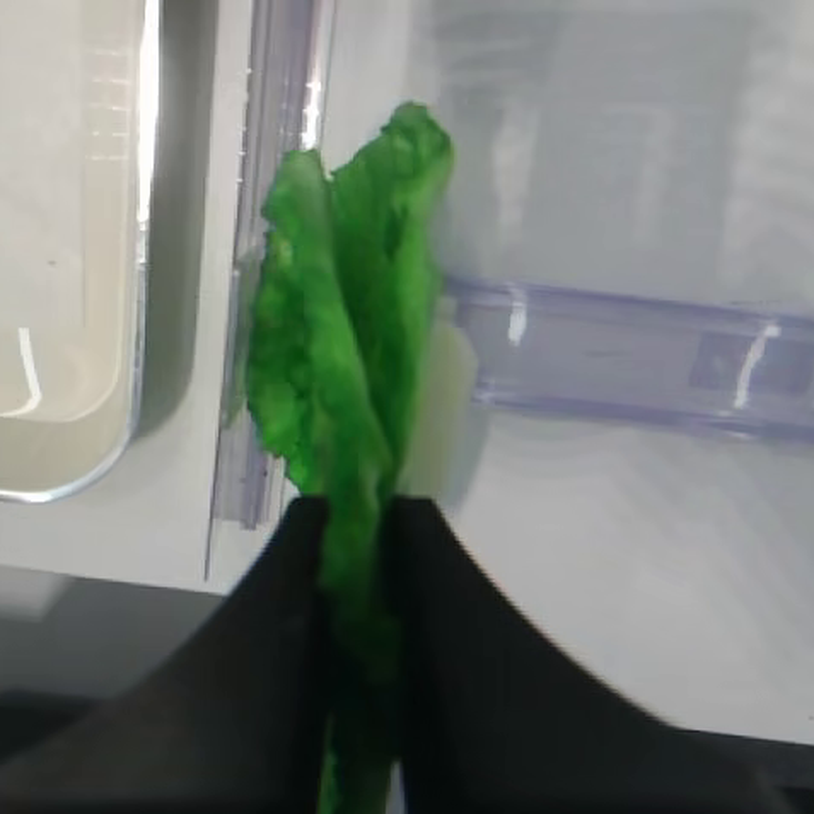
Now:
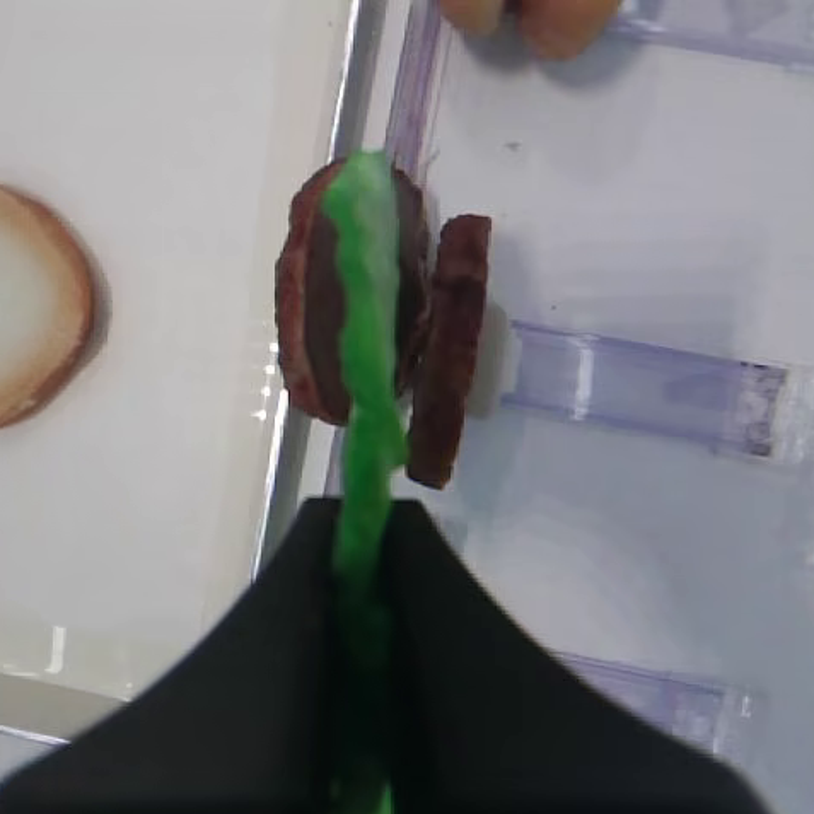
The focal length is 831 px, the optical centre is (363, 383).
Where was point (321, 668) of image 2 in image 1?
on the gripper
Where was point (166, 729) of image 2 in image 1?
on the gripper
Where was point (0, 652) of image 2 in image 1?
out of view
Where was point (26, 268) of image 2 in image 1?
out of view
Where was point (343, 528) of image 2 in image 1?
on the gripper
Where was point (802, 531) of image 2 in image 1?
out of view
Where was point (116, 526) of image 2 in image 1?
out of view
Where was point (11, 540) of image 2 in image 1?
out of view
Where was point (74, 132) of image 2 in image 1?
out of view
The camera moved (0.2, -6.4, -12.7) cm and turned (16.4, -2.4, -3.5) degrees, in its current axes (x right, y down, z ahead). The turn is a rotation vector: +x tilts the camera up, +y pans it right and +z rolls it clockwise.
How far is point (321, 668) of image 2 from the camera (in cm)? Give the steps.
Same point in image 1: it moves with the camera, so can't triangulate
Estimated depth ~ 7.7 cm
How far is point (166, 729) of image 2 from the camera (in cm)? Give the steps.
Same point in image 1: it moves with the camera, so can't triangulate
Estimated depth ~ 6.4 cm
